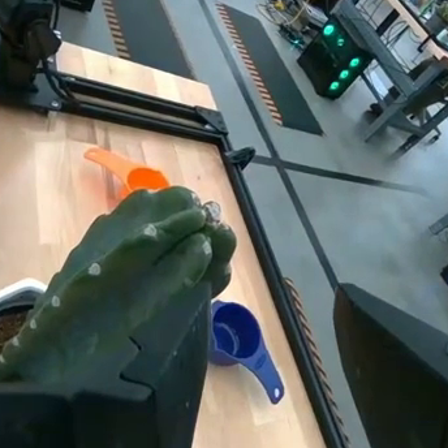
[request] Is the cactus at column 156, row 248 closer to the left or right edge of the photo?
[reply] left
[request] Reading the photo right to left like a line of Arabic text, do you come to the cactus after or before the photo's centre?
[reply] after
